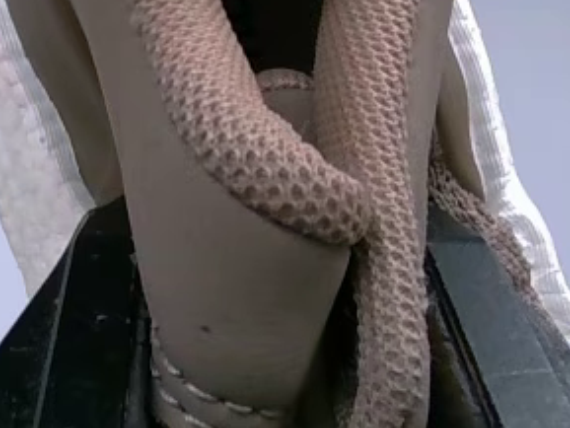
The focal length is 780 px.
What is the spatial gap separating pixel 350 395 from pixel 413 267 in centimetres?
1.2

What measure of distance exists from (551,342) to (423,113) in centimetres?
2.2

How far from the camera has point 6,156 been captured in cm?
10.1

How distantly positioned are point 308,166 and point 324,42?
15mm

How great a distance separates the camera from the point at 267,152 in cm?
5.6

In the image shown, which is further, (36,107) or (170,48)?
(36,107)

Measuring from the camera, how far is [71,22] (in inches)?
2.80

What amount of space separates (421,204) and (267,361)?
1.8cm

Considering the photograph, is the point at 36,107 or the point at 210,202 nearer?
the point at 210,202

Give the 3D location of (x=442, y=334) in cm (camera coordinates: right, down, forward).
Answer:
(1.3, 1.0, 6.7)

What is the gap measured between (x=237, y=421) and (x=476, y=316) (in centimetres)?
2.2

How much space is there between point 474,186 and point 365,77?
33 mm

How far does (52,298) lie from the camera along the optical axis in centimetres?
6.6

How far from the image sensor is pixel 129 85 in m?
0.059

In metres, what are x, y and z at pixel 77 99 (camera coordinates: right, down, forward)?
(-0.023, -0.013, 0.083)

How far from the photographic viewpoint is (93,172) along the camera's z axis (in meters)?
0.089

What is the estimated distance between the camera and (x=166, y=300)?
0.203 ft

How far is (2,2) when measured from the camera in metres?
0.095

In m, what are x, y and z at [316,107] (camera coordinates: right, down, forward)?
(0.003, -0.009, 0.065)

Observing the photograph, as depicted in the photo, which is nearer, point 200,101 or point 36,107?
point 200,101

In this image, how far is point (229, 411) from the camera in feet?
0.214
